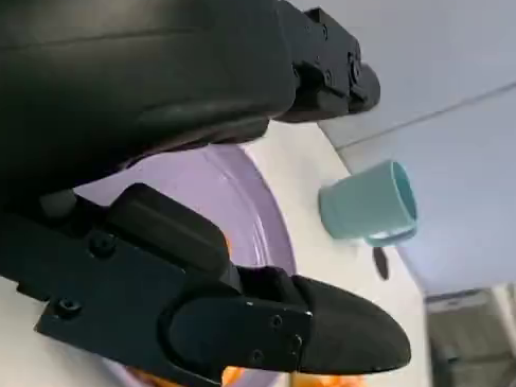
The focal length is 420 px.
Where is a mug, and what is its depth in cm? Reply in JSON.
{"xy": [370, 203], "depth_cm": 44.2}
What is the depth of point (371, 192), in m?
0.440
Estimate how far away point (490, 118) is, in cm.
50.7
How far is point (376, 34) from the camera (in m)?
0.457
